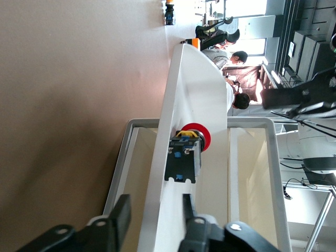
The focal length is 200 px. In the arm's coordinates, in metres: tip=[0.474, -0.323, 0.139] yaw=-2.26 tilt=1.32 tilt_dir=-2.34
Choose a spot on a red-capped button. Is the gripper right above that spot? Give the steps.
Red-capped button: pixel (187, 152)
Spot straight below the gripper: (17, 187)
Gap right in the picture ≈ 0.039 m
Gap up in the picture ≈ 0.035 m
Picture right, in the arm's axes = (cos(yaw), sin(yaw)) = (cos(-2.26), sin(-2.26)) = (-0.636, -0.772)
Picture up, in the arm's axes = (-sin(yaw), cos(yaw)) = (0.772, -0.636)
Move = gap right * picture right + gap up * picture up = 0.039 * (-0.636, -0.772) + 0.035 * (0.772, -0.636) = (0.002, -0.052) m
New position = tip + move = (0.474, -0.323) + (0.002, -0.052) = (0.476, -0.375) m
Length of the move = sqrt(0.002^2 + (-0.052)^2) = 0.052 m
Lined up (within 0.02 m)? 0.052 >= 0.02, so no
